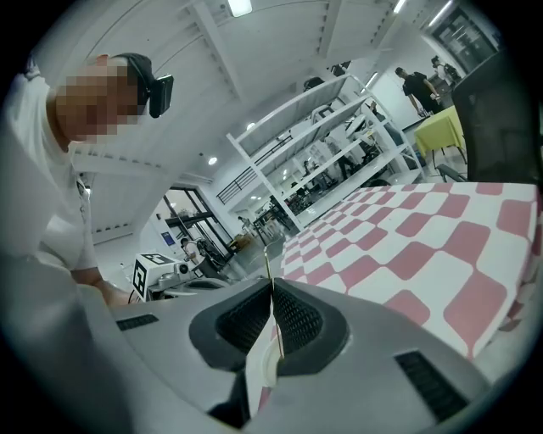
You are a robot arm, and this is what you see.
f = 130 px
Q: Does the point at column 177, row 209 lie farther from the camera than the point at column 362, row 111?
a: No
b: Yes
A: b
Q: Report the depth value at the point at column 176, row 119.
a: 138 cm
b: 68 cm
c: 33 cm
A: a
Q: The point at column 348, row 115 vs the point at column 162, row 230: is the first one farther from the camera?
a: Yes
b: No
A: b
